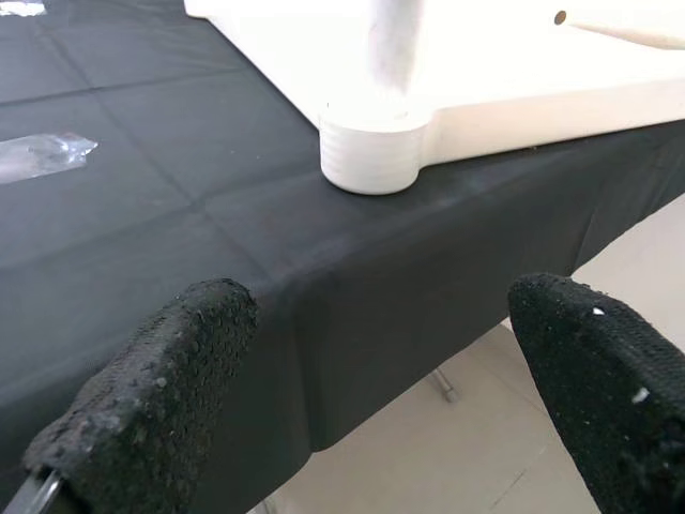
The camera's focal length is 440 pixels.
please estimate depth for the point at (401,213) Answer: Approximately 0.230 meters.
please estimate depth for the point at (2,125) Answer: Approximately 0.282 meters.
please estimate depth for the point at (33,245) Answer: Approximately 0.196 meters.
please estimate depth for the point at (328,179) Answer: Approximately 0.252 meters.
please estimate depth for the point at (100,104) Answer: Approximately 0.319 meters.
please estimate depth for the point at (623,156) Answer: Approximately 0.318 meters.
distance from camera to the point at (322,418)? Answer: Approximately 0.228 meters.
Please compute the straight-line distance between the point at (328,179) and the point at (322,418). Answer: Approximately 0.132 meters.
